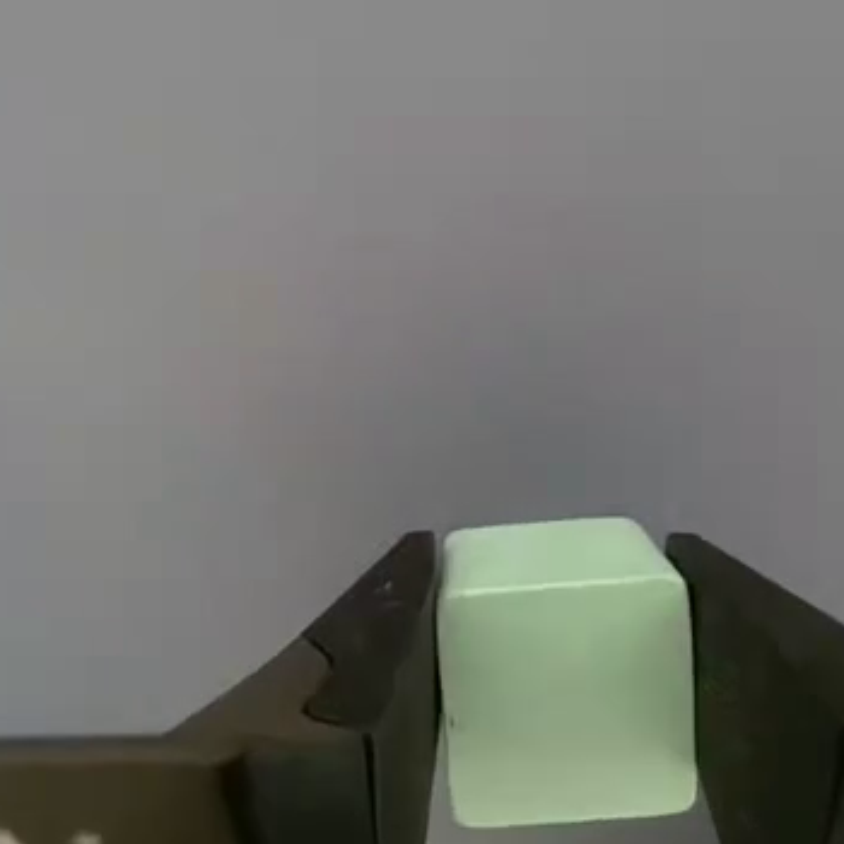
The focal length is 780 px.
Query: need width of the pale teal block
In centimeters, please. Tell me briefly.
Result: Best guess: 2.8 cm.
